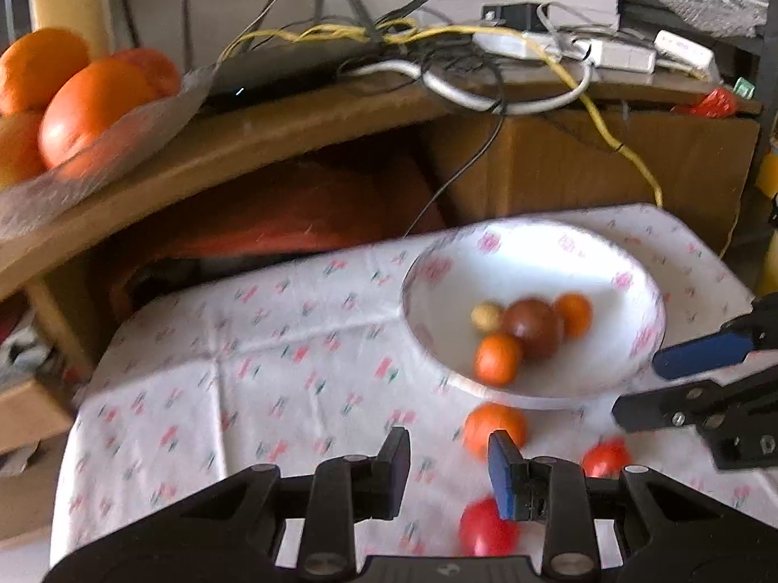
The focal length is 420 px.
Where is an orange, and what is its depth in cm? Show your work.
Position in the image: (490, 418)
Opposite edges: (463, 439), (524, 416)
Apparent span = sqrt((524 - 463)**2 + (439 - 416)**2) = 65 px
Actual span ~ 3.6 cm
Depth = focal length * actual span / apparent span = 420 * 3.6 / 65 = 23.3 cm
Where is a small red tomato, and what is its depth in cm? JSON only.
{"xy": [483, 533], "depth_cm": 18.1}
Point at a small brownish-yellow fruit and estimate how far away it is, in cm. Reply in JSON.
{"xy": [487, 314], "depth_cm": 27.5}
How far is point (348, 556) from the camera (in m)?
0.061
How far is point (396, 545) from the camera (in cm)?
19.7
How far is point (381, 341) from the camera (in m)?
0.298
